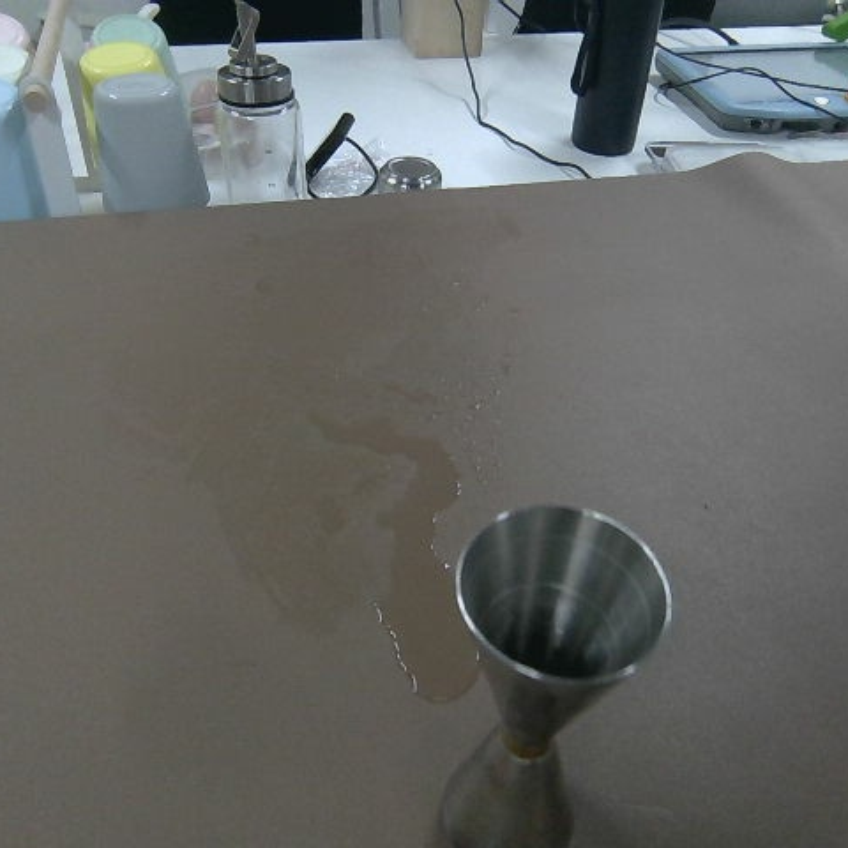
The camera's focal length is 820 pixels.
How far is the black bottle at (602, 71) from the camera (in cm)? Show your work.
Actual size ≈ 7.4 cm
Opposite edges: (576, 66), (647, 81)
Size in pixels = √((647 - 576)² + (81 - 66)²) = 73 px
Depth = focal length · actual size / size in pixels = 820 · 7.4 / 73 = 83.1 cm
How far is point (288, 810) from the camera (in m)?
0.26
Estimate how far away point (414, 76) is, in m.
1.04
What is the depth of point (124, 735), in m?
0.27
